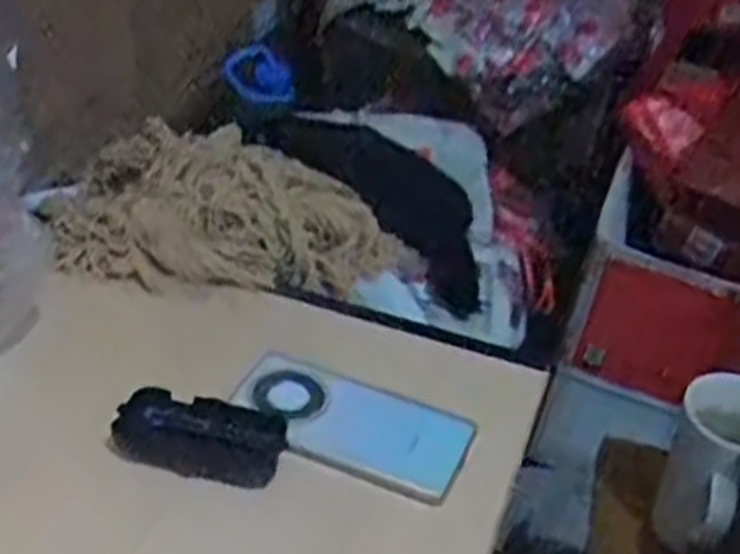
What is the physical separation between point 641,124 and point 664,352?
1.062 feet

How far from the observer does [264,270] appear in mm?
793

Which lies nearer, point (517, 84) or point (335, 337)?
point (335, 337)

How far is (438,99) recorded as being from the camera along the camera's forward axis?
1359 mm

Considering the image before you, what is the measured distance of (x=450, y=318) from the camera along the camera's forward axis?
1.046 metres

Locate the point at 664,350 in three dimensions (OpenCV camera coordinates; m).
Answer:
(0.413, 0.103, 1.409)

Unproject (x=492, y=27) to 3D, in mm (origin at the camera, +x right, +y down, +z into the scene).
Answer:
(161, -330, 1310)

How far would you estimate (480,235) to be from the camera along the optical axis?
3.581 ft

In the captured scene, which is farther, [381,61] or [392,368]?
[381,61]

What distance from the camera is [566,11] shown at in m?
1.273

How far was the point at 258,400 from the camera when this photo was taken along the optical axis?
678 mm

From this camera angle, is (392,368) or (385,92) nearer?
(392,368)

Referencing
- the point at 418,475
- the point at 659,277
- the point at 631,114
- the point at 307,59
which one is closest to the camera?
the point at 418,475

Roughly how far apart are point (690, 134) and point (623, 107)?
13.8 cm

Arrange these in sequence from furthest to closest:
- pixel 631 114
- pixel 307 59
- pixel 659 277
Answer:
1. pixel 307 59
2. pixel 631 114
3. pixel 659 277

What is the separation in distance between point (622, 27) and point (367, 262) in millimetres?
608

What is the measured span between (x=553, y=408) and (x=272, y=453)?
0.762m

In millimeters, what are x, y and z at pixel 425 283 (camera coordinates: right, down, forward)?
(58, 7, 1036)

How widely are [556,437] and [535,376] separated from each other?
25.40 inches

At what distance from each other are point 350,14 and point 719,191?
58.4cm

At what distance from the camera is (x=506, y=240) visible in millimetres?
1152

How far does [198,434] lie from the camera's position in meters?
0.643

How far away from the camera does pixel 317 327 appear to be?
2.533 feet
